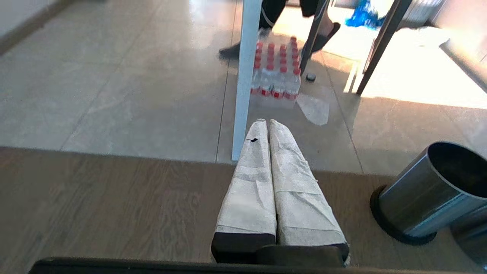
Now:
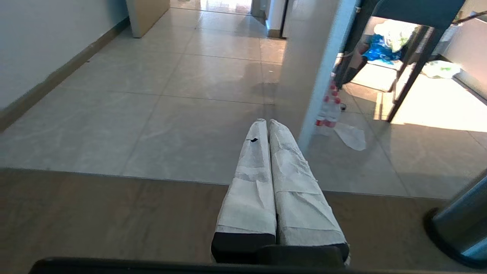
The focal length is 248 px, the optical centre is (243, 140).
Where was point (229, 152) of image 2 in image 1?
[180, 126]
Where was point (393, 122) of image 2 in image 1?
[363, 95]
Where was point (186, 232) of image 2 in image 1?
[120, 208]
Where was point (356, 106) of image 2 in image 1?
[328, 78]
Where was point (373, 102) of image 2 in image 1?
[347, 74]
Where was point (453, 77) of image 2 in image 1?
[441, 45]
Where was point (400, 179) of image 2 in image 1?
[357, 155]
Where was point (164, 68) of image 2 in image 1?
[126, 35]
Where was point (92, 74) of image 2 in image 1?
[46, 41]
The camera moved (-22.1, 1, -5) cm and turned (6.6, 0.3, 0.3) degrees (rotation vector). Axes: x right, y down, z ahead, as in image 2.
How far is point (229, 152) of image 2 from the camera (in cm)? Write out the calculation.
Same point in image 1: (180, 126)
Lens distortion: small
Corrected for the turn = (180, 126) rotated by (-6.6, -0.3, -0.3) degrees = (179, 155)
Shift in x = 179 - 229 = -50 px
Pixels from centre = 179 - 243 = -64 px
Depth = (focal length * move right - pixels from centre * move ahead) / shift = (248 * (-22.1) - (-64) * (-5)) / (-50) = (-5480.8 - 320) / (-50) = -5800.8 / (-50) = 116.0 cm
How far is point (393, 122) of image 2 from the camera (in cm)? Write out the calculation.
Same point in image 1: (363, 95)
Lens distortion: small
Corrected for the turn = (363, 95) rotated by (-6.6, -0.3, -0.3) degrees = (360, 123)
Shift in x = 360 - 393 = -33 px
Pixels from centre = 360 - 243 = 117 px
Depth = (focal length * move right - pixels from centre * move ahead) / shift = (248 * (-22.1) - 117 * (-5)) / (-33) = (-5480.8 - (-585)) / (-33) = -4895.8 / (-33) = 148.4 cm
